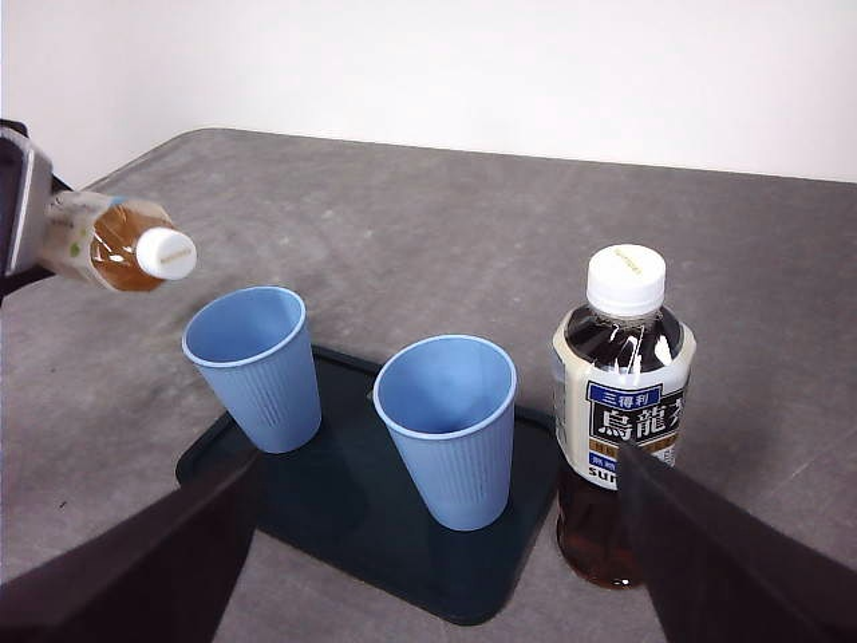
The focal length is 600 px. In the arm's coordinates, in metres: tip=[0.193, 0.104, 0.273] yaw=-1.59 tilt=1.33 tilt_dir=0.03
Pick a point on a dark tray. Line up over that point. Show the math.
Dark tray: at (335, 503)
Where the gripper would land: below the picture
Error right in the picture ~ -0.114 m
Error up in the picture ~ 0.184 m
Picture right, in the arm's axes = (cos(yaw), sin(yaw)) = (cos(-1.59), sin(-1.59)) = (-0.019, -1.000)
Picture up, in the arm's axes = (-sin(yaw), cos(yaw)) = (1.000, -0.019)
Move = error right * picture right + error up * picture up = -0.114 * (-0.019, -1.000) + 0.184 * (1.000, -0.019) = (0.186, 0.111) m
New position = tip + move = (0.193, 0.104) + (0.186, 0.111) = (0.379, 0.215) m
Distance to move = sqrt(0.186**2 + 0.111**2) = 0.217 m
Lined up before moving (within 0.02 m)? 0.217 >= 0.02, so no
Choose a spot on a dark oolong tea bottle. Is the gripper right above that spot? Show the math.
Dark oolong tea bottle: at (621, 402)
Where the gripper would land: below the picture
Error right in the picture ~ 0.061 m
Error up in the picture ~ 0.105 m
Picture right, in the arm's axes = (cos(yaw), sin(yaw)) = (cos(-1.59), sin(-1.59)) = (-0.019, -1.000)
Picture up, in the arm's axes = (-sin(yaw), cos(yaw)) = (1.000, -0.019)
Move = error right * picture right + error up * picture up = 0.061 * (-0.019, -1.000) + 0.105 * (1.000, -0.019) = (0.104, -0.063) m
New position = tip + move = (0.193, 0.104) + (0.104, -0.063) = (0.297, 0.041) m
Distance to move = sqrt(0.104**2 + (-0.063)**2) = 0.122 m
Lined up (within 0.02 m)? 0.122 >= 0.02, so no
